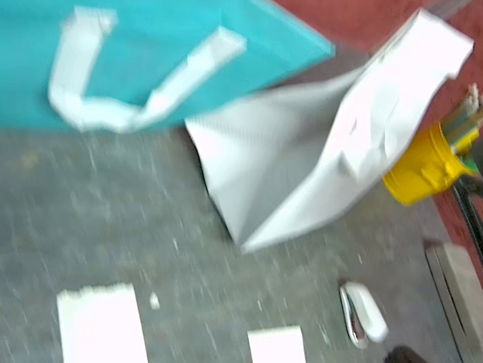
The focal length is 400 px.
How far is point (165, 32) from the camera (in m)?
0.267
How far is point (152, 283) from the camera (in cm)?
37.3
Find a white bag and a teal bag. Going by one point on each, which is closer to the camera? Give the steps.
White bag: pixel (296, 147), depth ≈ 40.2 cm
Teal bag: pixel (83, 45), depth ≈ 25.3 cm
Compare the depths: 25.3 < 40.2
Answer: teal bag
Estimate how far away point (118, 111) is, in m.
0.344
